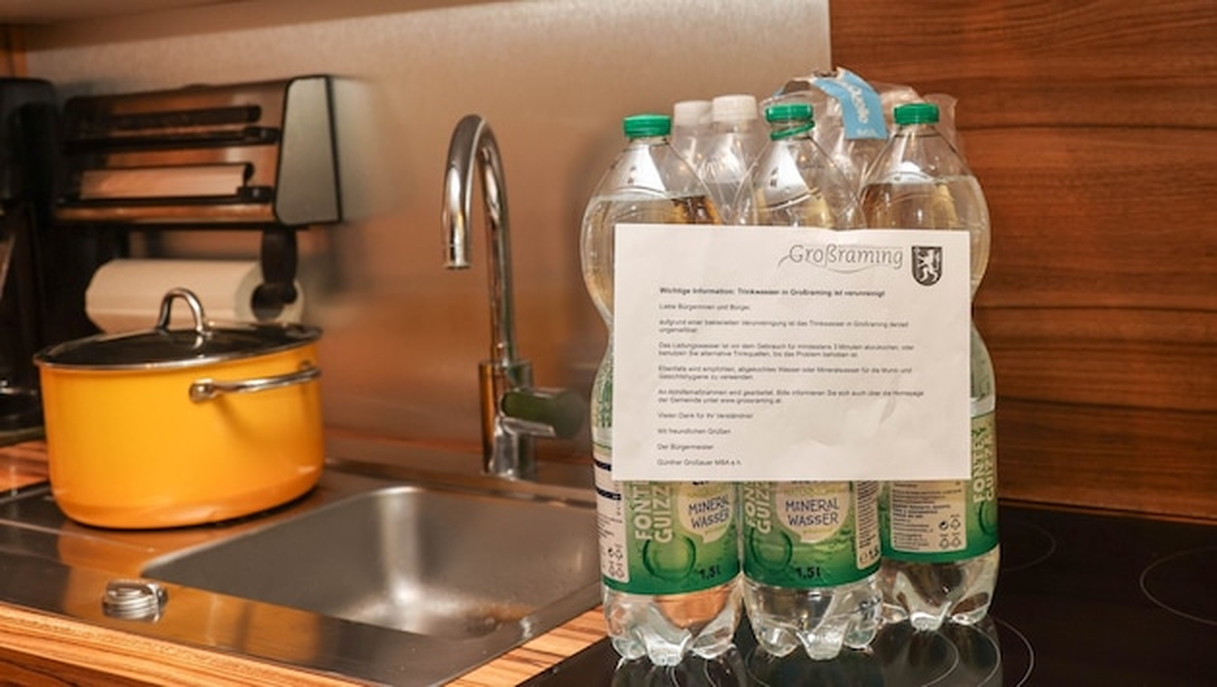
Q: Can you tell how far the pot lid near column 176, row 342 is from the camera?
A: 1.70 m
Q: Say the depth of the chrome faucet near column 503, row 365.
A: 1.75 m
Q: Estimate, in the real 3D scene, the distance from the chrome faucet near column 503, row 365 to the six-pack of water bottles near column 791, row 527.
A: 0.50 m
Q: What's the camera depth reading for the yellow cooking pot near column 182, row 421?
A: 1.65 m
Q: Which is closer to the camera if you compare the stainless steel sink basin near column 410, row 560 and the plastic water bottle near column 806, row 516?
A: the plastic water bottle
